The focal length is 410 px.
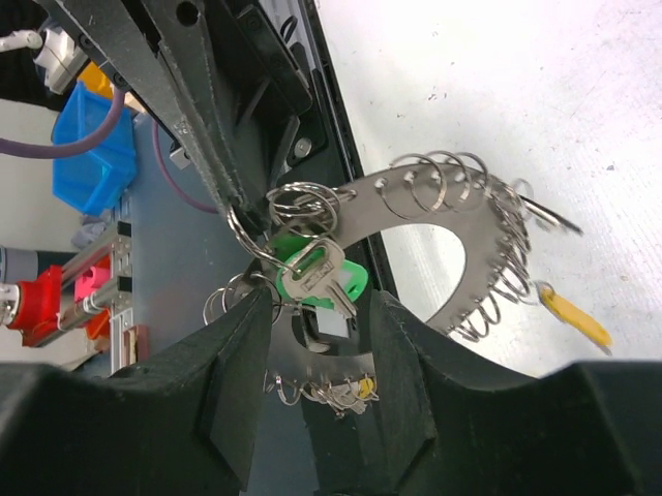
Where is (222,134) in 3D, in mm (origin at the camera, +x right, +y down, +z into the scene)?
(-37, -39, 140)

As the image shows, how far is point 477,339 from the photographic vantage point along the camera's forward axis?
14.59 inches

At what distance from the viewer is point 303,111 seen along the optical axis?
0.651 feet

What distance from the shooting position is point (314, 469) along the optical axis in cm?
45.4

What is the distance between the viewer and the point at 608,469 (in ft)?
0.101

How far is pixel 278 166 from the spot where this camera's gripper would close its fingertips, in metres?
0.059

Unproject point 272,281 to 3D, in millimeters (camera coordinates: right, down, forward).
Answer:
(-21, 13, 150)

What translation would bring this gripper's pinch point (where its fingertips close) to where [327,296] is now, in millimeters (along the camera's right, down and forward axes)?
(2, 0, 4)

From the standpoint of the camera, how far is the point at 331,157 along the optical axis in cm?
53.5

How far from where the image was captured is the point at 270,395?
516 millimetres

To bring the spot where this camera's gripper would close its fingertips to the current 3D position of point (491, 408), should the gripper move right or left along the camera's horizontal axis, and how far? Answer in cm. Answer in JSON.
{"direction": "right", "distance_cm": 2.1}

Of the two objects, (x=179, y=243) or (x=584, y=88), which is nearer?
(x=584, y=88)

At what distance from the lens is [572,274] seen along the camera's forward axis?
1.120ft

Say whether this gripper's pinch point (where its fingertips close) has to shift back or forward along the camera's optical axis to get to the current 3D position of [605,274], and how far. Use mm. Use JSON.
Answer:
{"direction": "forward", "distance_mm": 178}

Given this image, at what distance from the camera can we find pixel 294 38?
2.062 feet

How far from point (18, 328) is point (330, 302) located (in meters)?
1.064

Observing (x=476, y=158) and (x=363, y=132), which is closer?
(x=476, y=158)

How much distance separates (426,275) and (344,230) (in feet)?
0.937

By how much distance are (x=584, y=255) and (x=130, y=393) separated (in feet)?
1.244

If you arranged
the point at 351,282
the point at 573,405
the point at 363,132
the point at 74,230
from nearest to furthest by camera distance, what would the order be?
the point at 573,405
the point at 351,282
the point at 363,132
the point at 74,230

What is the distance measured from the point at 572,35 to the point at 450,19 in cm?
14.1

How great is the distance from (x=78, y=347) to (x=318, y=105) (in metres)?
1.932

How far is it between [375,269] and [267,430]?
247mm

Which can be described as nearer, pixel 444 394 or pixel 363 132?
pixel 444 394

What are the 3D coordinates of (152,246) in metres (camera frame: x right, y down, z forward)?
(-0.335, 0.000, 0.771)

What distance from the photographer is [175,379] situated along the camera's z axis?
2.61 inches

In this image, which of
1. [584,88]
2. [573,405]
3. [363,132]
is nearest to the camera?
[573,405]
